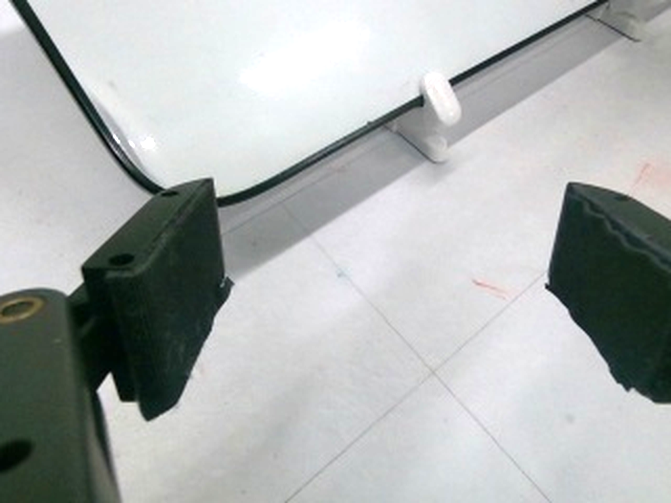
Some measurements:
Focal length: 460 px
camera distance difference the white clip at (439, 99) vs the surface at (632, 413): 32 mm.
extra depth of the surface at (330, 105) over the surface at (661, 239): 92 mm.
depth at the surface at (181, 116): 148 mm.
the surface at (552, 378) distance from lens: 156 mm.
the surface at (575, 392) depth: 154 mm.
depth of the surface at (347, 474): 139 mm.
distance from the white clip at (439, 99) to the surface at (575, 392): 122 mm.
